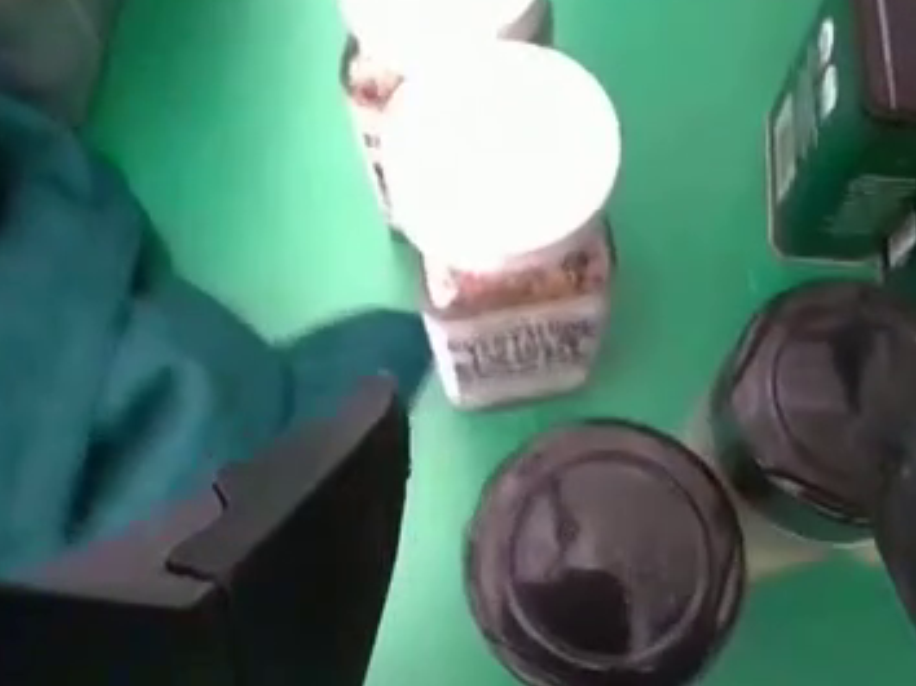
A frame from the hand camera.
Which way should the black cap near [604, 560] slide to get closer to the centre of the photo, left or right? left
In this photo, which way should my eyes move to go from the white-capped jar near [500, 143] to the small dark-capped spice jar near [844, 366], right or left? right
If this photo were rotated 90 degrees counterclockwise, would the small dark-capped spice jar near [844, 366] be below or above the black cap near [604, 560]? above
